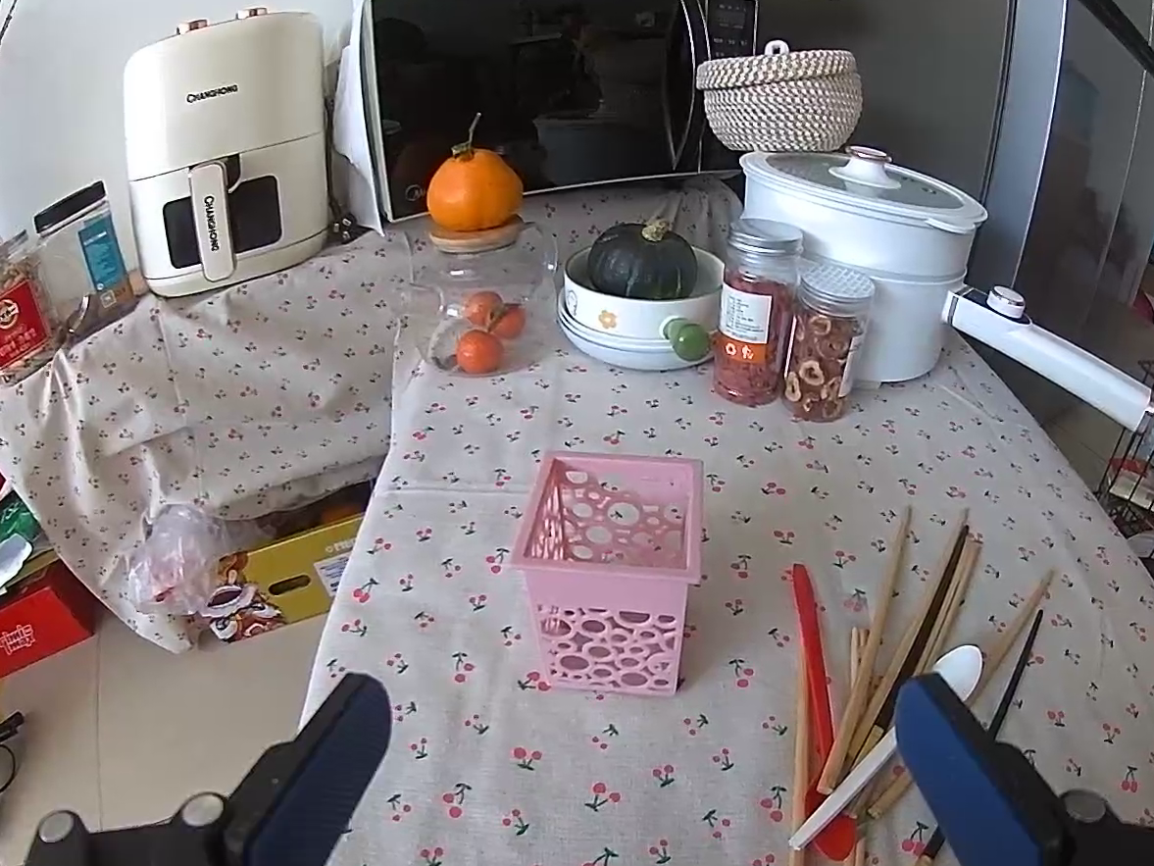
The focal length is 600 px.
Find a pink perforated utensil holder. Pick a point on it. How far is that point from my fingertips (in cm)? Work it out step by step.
Where the fingertips would meet: at (639, 666), depth ≈ 13.1 cm
Pink perforated utensil holder: at (612, 600), depth ≈ 25.0 cm
Forward = object depth − fingertip depth = 25.0 − 13.1 = 11.9 cm
Right of the fingertips ≈ -1.1 cm
Down from the fingertips ≈ 0.3 cm
Distance = √(forward² + right² + down²) = √(11.9² + (-1.1)² + 0.3²) = 12.0 cm
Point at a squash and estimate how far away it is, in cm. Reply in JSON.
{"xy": [642, 264], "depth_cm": 48.5}
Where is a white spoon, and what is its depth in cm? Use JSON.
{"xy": [863, 777], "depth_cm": 24.5}
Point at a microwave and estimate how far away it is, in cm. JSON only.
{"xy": [550, 78], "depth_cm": 49.6}
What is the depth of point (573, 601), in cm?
25.3
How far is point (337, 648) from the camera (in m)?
0.312
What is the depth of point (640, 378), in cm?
51.6
